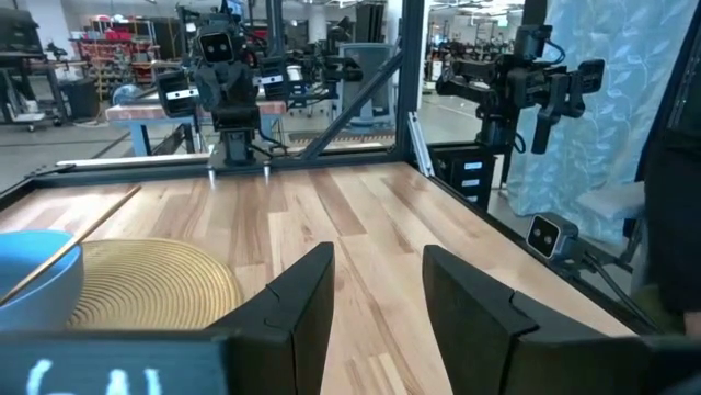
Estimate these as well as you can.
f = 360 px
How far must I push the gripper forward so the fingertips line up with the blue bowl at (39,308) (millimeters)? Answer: 118
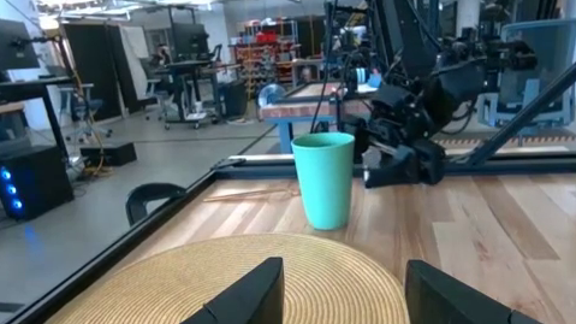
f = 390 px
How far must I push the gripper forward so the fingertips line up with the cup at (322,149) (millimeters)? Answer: 393
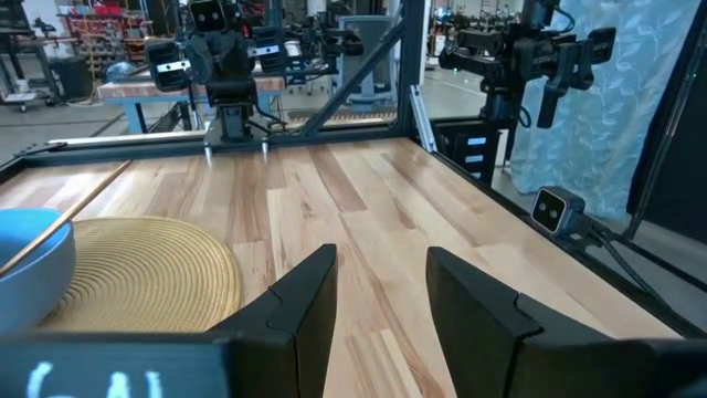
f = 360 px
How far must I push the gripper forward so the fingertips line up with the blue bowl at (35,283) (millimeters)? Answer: 123
